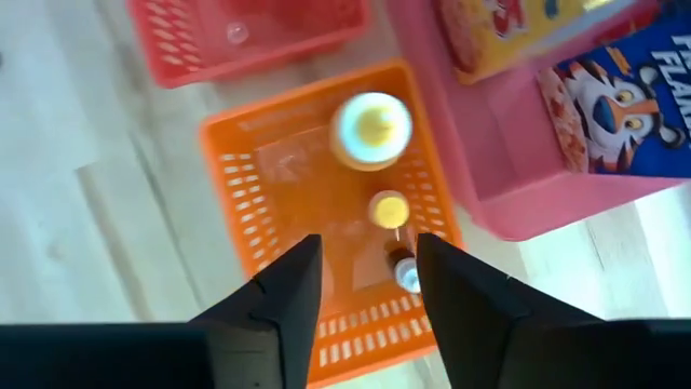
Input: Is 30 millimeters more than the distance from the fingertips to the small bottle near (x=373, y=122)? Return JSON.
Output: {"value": false}
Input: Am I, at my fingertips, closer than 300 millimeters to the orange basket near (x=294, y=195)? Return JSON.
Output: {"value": true}
